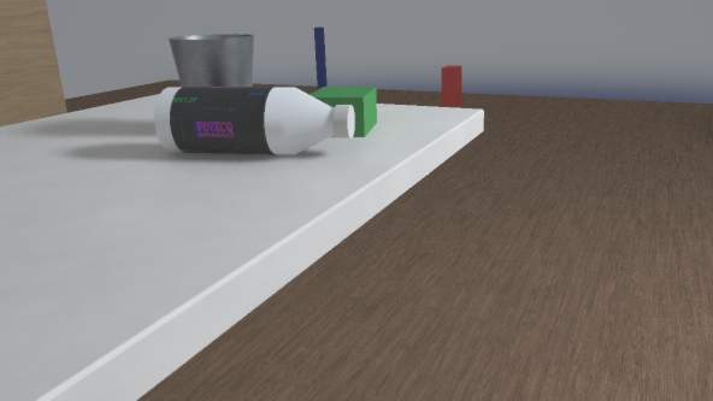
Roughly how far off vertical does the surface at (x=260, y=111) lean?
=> 28°
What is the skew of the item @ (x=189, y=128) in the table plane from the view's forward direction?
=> 77°
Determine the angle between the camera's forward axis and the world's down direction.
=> 71°
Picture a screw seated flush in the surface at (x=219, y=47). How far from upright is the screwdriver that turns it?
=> 83°
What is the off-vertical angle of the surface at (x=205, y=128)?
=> 2°
